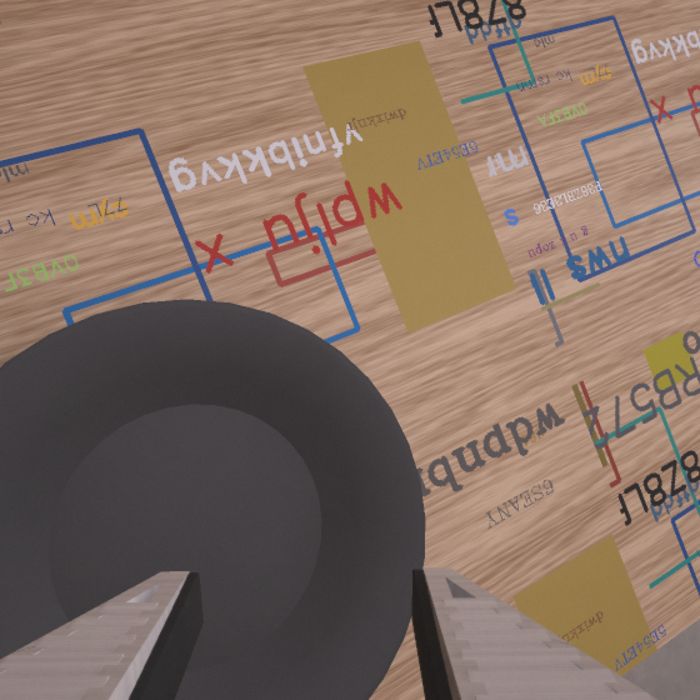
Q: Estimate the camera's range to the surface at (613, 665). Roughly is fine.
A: 9in
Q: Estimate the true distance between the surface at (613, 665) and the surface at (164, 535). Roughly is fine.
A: 8in
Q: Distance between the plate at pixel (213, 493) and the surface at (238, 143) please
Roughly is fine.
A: 6in
